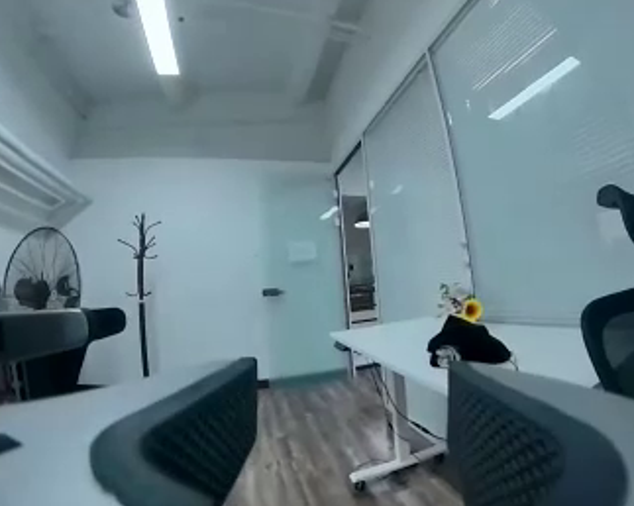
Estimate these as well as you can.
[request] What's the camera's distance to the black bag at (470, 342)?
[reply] As far as I can tell, the black bag at (470, 342) is 0.713 meters from the camera.
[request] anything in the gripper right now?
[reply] No, it's empty
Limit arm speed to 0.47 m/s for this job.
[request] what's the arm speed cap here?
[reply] 0.47 m/s
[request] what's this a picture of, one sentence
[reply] A wrist-camera view of a bright office room, with open gripper fingers in front of a white table, a coat stand and glass panels.
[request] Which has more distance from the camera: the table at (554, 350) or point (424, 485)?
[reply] Seen from the camera, of point (424, 485) and the table at (554, 350) the further one is point (424, 485).
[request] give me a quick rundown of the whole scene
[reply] It's an office-like room with pale walls, a wood-look floor and large glass panels along the right. A white table on the right holds a soft black item with a sunflower by it, and part of a black chair shows at the right edge. A dark coat stand is against the back wall, with a round fan-like object to its left.
